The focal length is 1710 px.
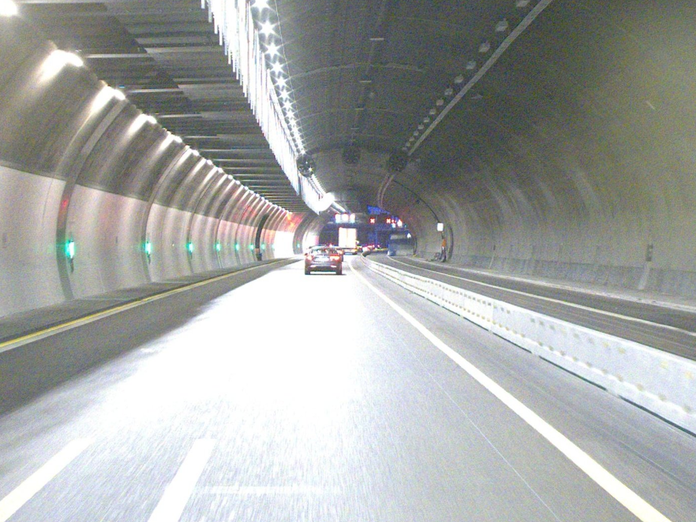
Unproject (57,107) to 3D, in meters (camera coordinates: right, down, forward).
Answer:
(-5.89, -3.09, 34.65)

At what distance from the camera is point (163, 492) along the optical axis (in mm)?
10289

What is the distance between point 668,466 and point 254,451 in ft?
9.57

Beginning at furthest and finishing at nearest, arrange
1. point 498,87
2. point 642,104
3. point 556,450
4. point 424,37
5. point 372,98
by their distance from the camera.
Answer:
point 372,98 > point 498,87 > point 424,37 > point 642,104 > point 556,450

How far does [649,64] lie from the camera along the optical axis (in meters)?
43.1

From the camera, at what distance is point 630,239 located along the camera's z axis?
5976 cm

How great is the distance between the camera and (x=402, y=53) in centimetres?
6013

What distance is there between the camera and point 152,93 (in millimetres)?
42217

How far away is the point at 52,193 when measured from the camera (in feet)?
127

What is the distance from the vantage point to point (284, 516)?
30.7ft

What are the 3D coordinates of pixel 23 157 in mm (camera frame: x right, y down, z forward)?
(-6480, -2056, 34120)

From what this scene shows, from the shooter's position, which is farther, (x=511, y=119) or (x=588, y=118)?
(x=511, y=119)

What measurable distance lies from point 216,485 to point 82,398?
5.90 m

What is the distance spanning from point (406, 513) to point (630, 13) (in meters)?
31.3

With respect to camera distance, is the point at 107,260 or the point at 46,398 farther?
the point at 107,260

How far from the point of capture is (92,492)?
33.8ft

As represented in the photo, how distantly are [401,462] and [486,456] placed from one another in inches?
27.8

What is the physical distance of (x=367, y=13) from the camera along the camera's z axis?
162 feet

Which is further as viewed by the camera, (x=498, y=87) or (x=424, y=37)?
(x=498, y=87)

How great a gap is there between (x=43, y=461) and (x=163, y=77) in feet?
88.5

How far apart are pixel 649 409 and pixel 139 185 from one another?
39718 millimetres

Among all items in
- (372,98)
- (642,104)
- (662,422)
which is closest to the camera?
(662,422)

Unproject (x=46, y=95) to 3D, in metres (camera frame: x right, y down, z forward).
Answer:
(-5.79, -3.16, 32.70)
